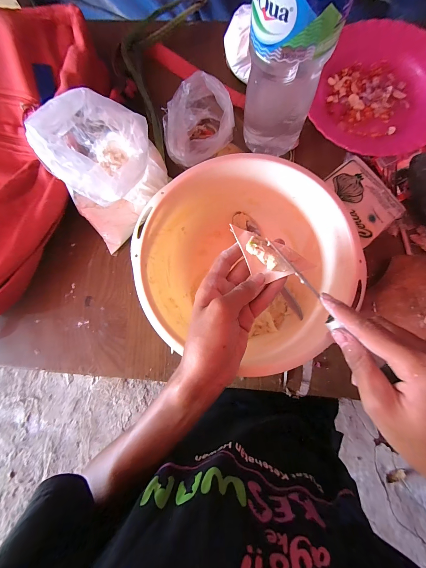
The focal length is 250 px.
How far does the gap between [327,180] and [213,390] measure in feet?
1.014

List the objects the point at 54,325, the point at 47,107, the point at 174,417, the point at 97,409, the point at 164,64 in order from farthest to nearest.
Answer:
the point at 97,409 > the point at 164,64 > the point at 54,325 > the point at 47,107 > the point at 174,417

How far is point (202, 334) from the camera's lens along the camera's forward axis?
212mm

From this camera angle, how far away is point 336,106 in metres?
0.394

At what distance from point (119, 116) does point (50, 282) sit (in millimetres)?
263

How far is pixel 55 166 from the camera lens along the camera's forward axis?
0.836 feet

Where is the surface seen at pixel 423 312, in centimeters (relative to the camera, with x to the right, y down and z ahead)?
(28.5, 3.9, 33.8)

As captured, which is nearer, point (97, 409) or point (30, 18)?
point (30, 18)

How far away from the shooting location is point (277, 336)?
12.70 inches

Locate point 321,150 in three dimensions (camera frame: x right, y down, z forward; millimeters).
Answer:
(167, -206, 387)

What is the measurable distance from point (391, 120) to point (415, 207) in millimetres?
149

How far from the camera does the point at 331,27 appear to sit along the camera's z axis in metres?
0.217

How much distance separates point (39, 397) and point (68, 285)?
1.036 metres

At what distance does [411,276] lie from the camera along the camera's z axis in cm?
34.6

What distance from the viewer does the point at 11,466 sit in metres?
1.068

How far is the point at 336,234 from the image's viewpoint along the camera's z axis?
29.0 centimetres

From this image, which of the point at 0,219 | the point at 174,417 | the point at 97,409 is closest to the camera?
the point at 174,417

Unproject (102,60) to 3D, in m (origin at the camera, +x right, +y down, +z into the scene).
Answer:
(-0.182, -0.367, 0.410)

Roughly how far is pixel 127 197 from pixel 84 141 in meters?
0.083

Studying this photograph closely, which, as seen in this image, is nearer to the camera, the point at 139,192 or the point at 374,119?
the point at 139,192

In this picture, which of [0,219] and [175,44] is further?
[175,44]

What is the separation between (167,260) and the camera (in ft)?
1.097

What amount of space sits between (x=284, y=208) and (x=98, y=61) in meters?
0.378
